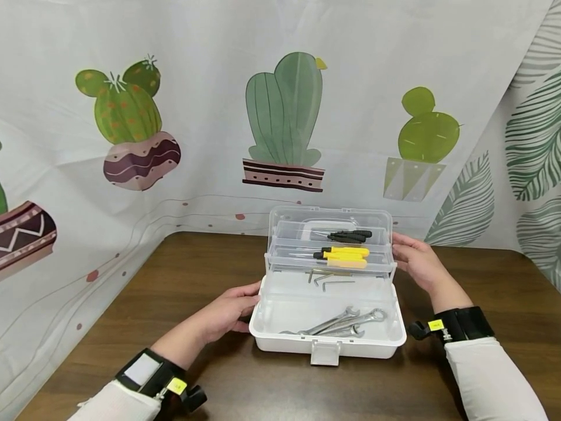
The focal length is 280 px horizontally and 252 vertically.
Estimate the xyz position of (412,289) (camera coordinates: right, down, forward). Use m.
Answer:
(0.308, 0.203, 0.617)

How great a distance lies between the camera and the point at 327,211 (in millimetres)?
627

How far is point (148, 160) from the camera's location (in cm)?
62.2

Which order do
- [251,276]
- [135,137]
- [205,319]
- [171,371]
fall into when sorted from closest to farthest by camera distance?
[171,371] < [205,319] < [135,137] < [251,276]

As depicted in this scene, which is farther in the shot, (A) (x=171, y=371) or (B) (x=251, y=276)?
(B) (x=251, y=276)

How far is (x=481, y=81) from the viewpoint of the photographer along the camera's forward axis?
0.451 meters

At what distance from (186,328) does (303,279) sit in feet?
0.794

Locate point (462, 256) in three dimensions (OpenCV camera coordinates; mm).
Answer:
(467, 132, 663)

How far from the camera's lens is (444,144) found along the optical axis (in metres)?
0.538

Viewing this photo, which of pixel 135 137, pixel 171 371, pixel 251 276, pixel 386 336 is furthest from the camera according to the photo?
pixel 251 276

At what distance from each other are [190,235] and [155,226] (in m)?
0.093

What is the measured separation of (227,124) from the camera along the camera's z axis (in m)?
0.599

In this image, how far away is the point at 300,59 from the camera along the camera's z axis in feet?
1.608

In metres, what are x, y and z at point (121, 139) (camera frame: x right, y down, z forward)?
(-0.292, -0.147, 0.565)

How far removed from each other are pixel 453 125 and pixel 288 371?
58.9 cm

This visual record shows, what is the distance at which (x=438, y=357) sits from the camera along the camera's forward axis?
0.476 meters

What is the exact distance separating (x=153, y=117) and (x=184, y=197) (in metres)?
0.226

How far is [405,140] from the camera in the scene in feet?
1.803

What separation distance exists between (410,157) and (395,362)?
0.445 m

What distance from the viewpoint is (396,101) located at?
0.506 m

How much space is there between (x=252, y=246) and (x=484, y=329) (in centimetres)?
55.0

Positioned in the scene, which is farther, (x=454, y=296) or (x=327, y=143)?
(x=327, y=143)

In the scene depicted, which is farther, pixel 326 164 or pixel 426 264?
pixel 326 164
